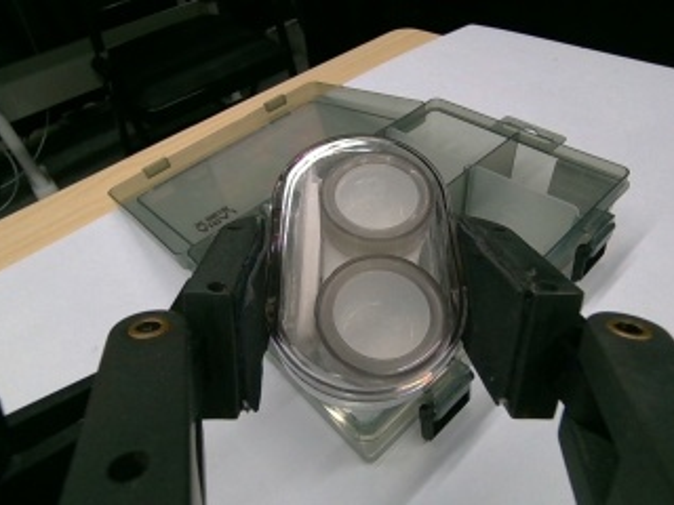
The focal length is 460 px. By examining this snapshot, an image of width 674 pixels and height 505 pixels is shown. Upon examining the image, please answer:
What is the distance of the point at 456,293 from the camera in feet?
0.304

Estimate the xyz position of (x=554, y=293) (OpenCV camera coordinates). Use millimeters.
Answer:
(35, 7, 73)

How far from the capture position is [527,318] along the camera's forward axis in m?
0.074

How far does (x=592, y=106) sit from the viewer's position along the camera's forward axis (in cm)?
35.9

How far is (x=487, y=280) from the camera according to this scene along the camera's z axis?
86mm

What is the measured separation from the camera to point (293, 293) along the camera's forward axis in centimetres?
8.8

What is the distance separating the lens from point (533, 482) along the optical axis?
0.176 meters

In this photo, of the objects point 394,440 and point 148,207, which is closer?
point 394,440

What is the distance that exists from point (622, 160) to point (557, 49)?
0.184 m

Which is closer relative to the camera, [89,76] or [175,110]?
[175,110]

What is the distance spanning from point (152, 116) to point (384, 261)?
1009 millimetres

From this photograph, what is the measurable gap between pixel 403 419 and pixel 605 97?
12.87 inches

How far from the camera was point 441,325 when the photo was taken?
86 millimetres

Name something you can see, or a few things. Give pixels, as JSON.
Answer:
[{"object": "clear oval case", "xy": [365, 276]}]

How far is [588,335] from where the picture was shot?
0.070 m

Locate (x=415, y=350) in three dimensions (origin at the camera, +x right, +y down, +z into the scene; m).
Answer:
(0.014, 0.018, 0.083)

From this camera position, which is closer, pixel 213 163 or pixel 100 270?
pixel 100 270

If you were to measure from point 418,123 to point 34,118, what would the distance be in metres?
1.671
